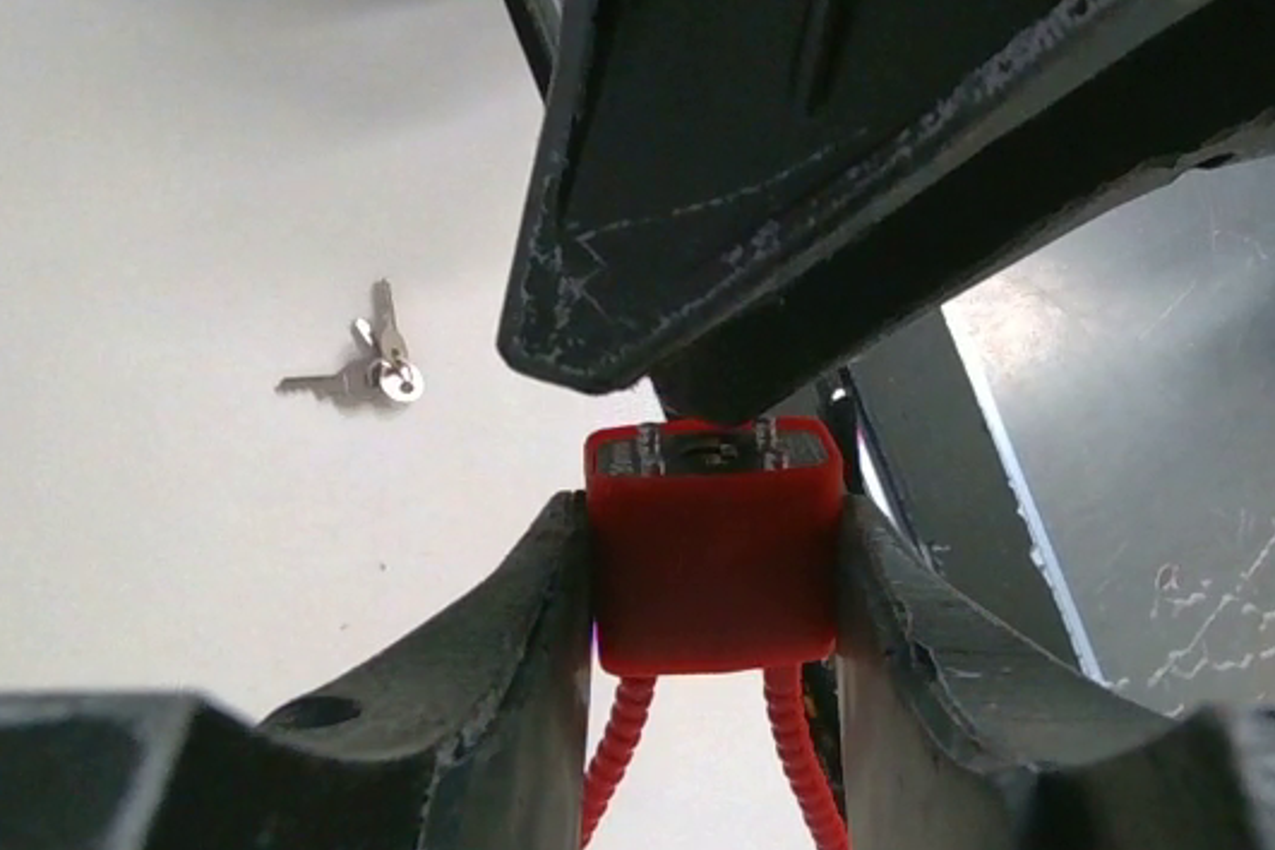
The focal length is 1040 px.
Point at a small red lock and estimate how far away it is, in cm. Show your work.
Pixel: (714, 500)
Edges: (712, 427), (723, 671)
Apparent size = sqrt((723 - 712)^2 + (671 - 427)^2) = 244 px
Actual size: about 3.2 cm
Distance from the camera = focal length * actual size / apparent size = 1040 * 3.2 / 244 = 13.6 cm
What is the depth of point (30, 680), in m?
0.300
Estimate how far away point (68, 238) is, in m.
0.321
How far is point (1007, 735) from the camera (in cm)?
6.8
